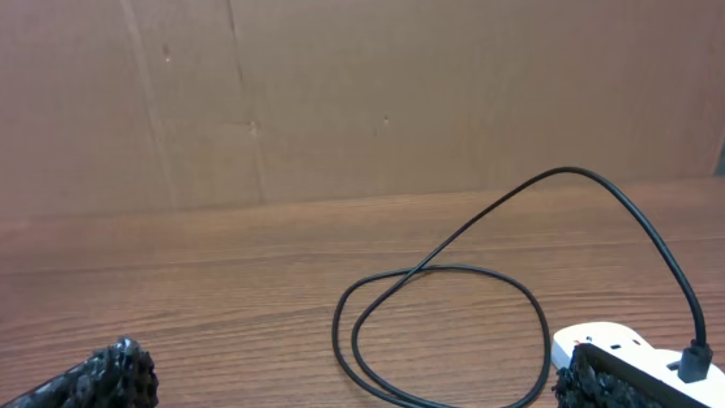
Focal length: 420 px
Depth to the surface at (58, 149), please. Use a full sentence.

The distance between the camera and the surface at (58, 149) comes out to 25.0 inches.

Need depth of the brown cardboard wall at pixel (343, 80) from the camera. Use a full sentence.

The distance from the camera to the brown cardboard wall at pixel (343, 80) is 22.8 inches.

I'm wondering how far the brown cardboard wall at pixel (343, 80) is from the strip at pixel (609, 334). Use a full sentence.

Measured point to point, the strip at pixel (609, 334) and the brown cardboard wall at pixel (343, 80) are 17.1 inches apart.

